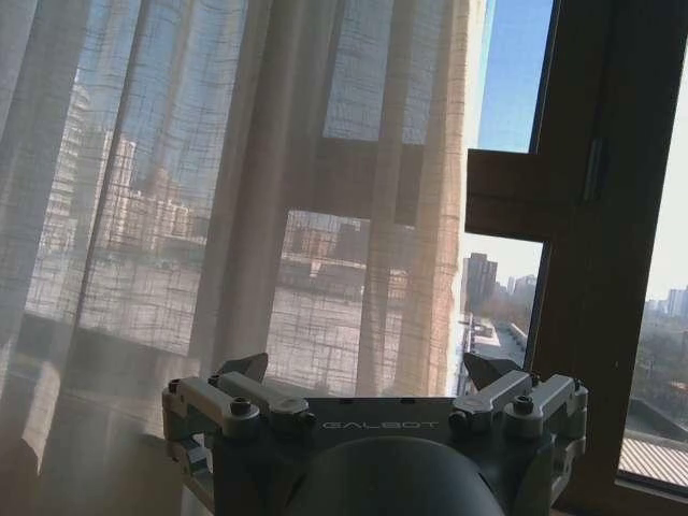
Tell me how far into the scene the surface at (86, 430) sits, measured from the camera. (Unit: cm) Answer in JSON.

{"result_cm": 64.8}

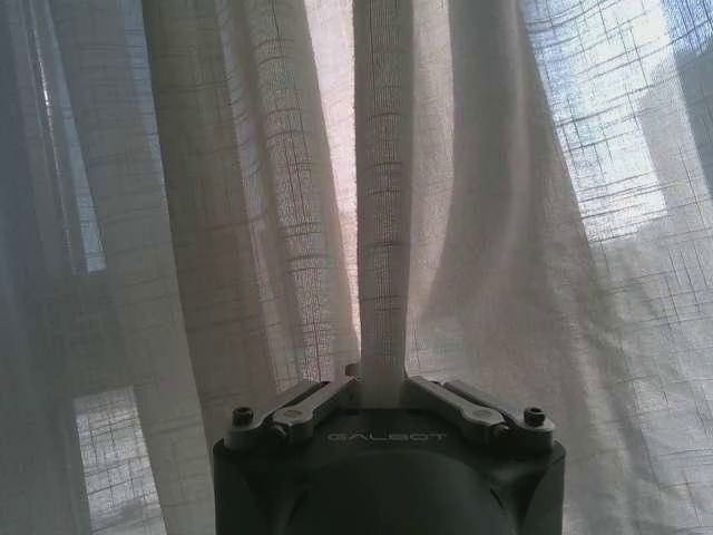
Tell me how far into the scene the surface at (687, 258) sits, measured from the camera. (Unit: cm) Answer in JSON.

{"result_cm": 26.5}

